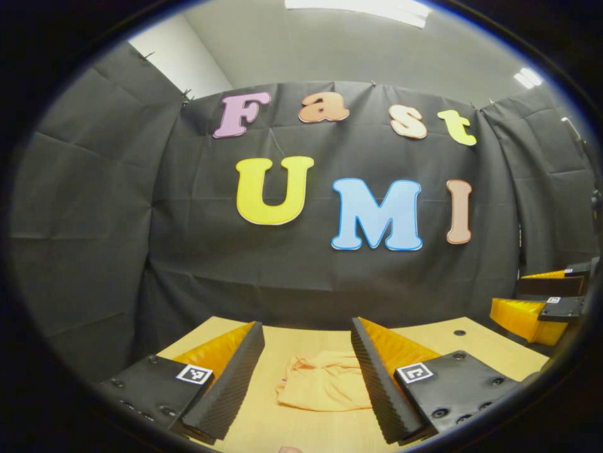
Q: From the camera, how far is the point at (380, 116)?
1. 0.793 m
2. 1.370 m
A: 1.
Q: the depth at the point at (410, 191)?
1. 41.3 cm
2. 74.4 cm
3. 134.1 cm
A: 2.
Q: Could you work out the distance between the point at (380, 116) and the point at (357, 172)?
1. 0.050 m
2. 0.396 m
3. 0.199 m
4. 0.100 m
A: 2.
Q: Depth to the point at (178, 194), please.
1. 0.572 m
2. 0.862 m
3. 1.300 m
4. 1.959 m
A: 2.
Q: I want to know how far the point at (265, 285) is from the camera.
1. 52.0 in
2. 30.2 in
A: 2.
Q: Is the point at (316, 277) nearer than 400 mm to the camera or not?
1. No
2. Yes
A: 1.
